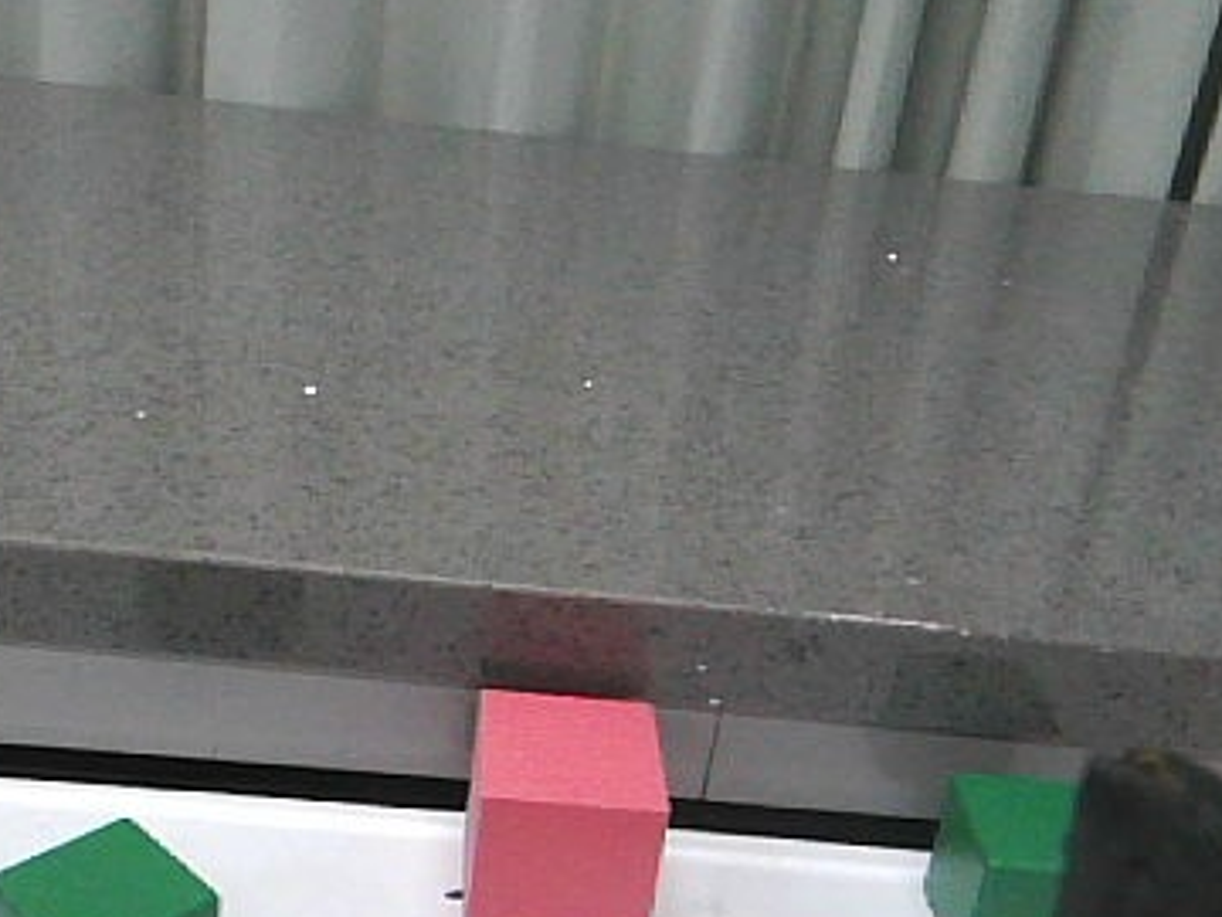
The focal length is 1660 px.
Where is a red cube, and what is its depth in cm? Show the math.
Position in the image: (571, 810)
Edges: (471, 817), (664, 835)
Size in the image = √((664 - 471)² + (835 - 817)²) = 194 px
True size ≈ 6.0 cm
Depth = focal length · true size / size in the image = 1660 · 6.0 / 194 = 51.3 cm
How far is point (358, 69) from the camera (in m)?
1.158
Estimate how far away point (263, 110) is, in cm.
111.3
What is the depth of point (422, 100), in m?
1.169
